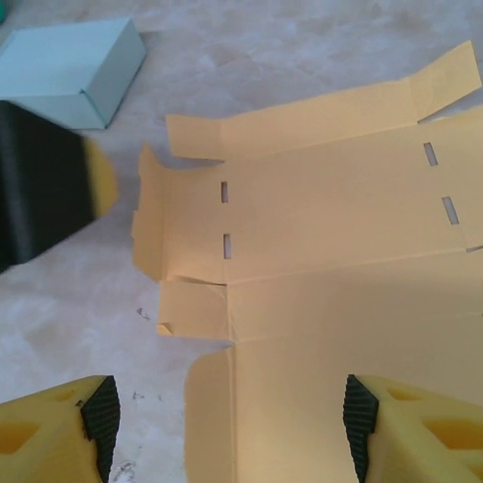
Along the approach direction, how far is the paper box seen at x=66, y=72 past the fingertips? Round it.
33 centimetres

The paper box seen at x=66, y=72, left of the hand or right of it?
Left

